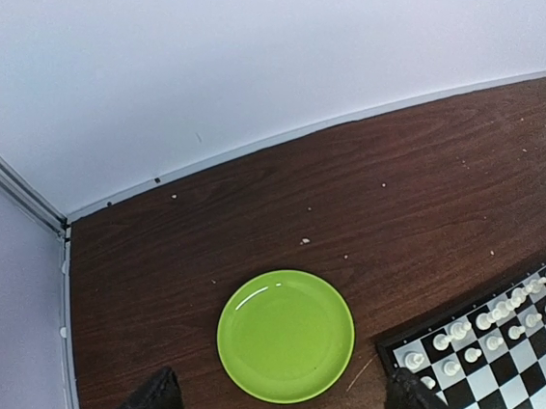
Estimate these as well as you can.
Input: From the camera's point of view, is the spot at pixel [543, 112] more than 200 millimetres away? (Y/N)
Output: Y
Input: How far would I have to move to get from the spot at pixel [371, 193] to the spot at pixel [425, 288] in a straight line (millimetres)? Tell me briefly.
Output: Approximately 151 millimetres.
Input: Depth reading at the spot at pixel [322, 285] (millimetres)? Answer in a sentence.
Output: The spot at pixel [322, 285] sits about 357 millimetres away.
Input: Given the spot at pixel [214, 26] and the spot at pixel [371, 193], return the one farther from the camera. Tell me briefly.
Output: The spot at pixel [371, 193], by depth.
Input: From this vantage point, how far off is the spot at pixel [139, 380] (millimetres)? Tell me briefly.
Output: Depth: 338 millimetres.
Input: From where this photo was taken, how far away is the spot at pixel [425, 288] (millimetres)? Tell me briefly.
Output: Maybe 350 millimetres.
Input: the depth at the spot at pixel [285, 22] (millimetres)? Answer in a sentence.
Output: It's roughly 382 millimetres from the lens.
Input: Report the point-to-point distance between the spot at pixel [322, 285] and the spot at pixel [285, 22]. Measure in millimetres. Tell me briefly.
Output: Close to 334 millimetres.
